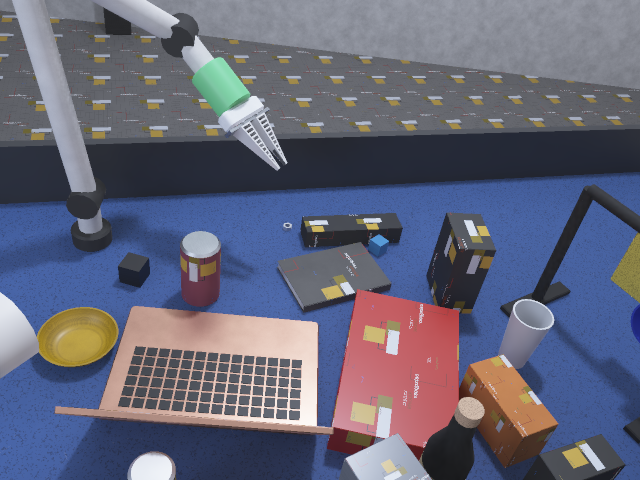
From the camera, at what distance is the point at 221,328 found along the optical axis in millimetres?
1038

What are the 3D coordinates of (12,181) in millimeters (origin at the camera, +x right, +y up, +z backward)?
(-586, 112, -1197)

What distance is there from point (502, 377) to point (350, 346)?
23.3 cm

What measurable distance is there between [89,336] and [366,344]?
0.442 m

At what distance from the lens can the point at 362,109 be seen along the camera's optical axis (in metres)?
3.210

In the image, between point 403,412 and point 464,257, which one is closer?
point 403,412

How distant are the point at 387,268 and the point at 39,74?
2.257 ft

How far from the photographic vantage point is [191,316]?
1.050 metres

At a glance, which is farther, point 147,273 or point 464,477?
point 147,273

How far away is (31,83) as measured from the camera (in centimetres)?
300.2

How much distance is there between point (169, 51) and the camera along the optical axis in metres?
1.037

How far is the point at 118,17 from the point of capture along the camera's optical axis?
3.456 metres

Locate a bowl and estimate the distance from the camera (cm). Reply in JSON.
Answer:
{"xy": [77, 337], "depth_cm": 99.8}

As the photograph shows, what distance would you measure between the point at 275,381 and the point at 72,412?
336mm

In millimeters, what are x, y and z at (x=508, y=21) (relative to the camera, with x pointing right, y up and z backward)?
(1074, 1245, -3578)

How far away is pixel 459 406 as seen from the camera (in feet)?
2.327

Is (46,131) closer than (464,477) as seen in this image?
No

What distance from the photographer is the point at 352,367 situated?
0.953m

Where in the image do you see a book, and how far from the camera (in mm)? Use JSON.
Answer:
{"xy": [332, 276], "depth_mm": 1159}
